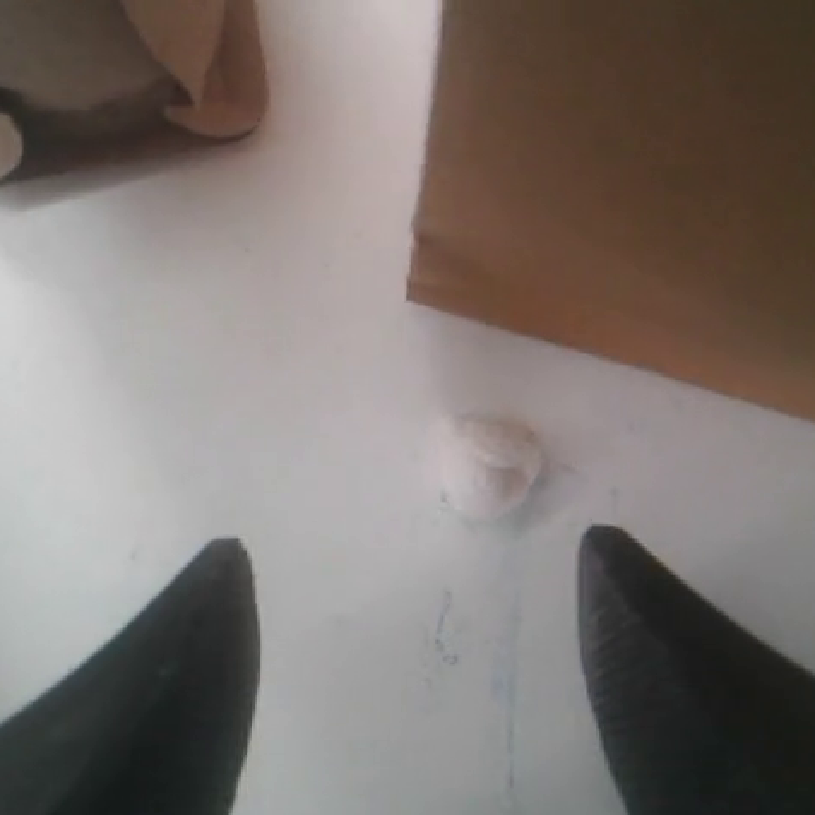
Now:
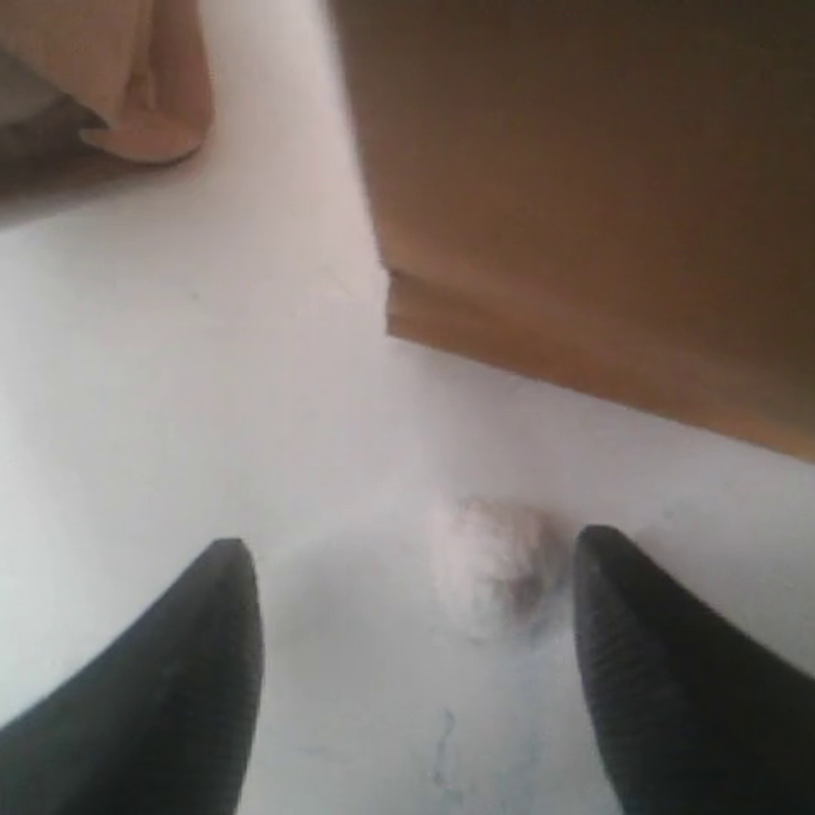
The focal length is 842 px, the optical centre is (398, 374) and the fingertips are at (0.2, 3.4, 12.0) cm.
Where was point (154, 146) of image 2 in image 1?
[223, 123]
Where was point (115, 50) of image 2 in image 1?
[204, 40]
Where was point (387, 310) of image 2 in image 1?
[409, 278]
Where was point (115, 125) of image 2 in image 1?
[198, 104]
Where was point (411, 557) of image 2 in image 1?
[417, 457]
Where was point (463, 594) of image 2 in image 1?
[460, 481]
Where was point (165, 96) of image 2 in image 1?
[232, 80]
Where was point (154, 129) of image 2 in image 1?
[223, 108]
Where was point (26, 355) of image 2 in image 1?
[108, 297]
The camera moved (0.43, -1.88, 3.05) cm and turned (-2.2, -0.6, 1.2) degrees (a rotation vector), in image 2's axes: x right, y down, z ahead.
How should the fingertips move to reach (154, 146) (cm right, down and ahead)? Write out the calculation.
In image 1: (223, 123)
Lens distortion: small
With the camera's turn undone = (223, 123) rotated by (2.2, 0.6, -1.2) degrees = (224, 92)
Disparity in x = 224 − 154 = 70 px
Pixels from centre = 224 − 398 = -174 px
Depth = (focal length × move right − pixels from centre × move ahead) ÷ disparity = (842 × 0.43 − (-174) × 3.05) ÷ 70 = (362.06 − (-530.7)) ÷ 70 = 892.76 ÷ 70 = 12.8 cm
Right of the camera = (x − centre x) × depth ÷ focal length = (154 − 398) × 12.8 ÷ 842 = -3.7 cm
Down from the camera = (y − centre y) × depth ÷ focal length = (146 − 374) × 12.8 ÷ 842 = -3.5 cm
Offset = (right, down, depth) − fingertips = (-3.7, -3.5, 12.8) − (0.2, 3.4, 12.0) = (-3.9, -6.9, 0.8) cm
If I closed now, would that point be between the fingertips? no
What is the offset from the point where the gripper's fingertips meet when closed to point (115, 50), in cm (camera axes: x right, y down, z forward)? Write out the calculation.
In image 1: (204, 40)
Lens distortion: small
With the camera's turn undone = (204, 40) rotated by (2.2, 0.6, -1.2) degrees = (203, 7)
Disparity in x = 203 − 115 = 88 px
Pixels from centre = 203 − 398 = -195 px
Depth = (focal length × move right − pixels from centre × move ahead) ÷ disparity = (842 × 0.43 − (-195) × 3.05) ÷ 88 = (362.06 − (-594.75)) ÷ 88 = 956.81 ÷ 88 = 10.9 cm
Right of the camera = (x − centre x) × depth ÷ focal length = (115 − 398) × 10.9 ÷ 842 = -3.7 cm
Down from the camera = (y − centre y) × depth ÷ focal length = (50 − 374) × 10.9 ÷ 842 = -4.2 cm
Offset = (right, down, depth) − fingertips = (-3.7, -4.2, 10.9) − (0.2, 3.4, 12.0) = (-3.9, -7.6, -1.1) cm
If I closed now, would that point be between the fingertips? no
